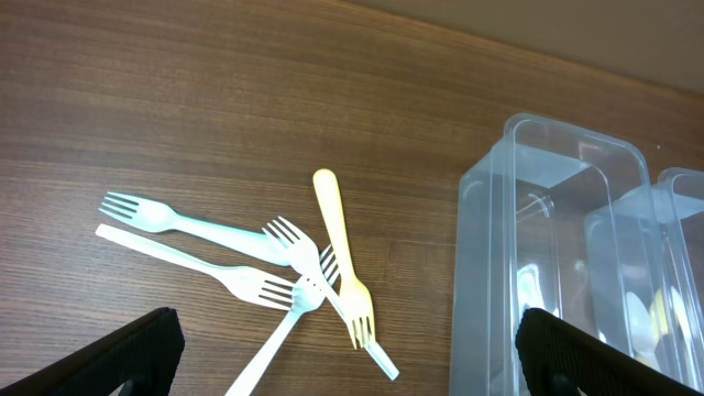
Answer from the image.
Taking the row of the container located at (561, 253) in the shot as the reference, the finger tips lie below it.
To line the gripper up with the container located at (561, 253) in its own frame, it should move 8.6 in to the right and 5.6 in down.
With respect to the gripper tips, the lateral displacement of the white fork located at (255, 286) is 3.1 in to the left.
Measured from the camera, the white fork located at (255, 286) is 11.5 in away.
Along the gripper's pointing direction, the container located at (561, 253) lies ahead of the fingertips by 9.3 in.
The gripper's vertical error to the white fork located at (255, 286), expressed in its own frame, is 4.8 in down.
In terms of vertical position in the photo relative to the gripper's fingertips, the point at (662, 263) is further up.
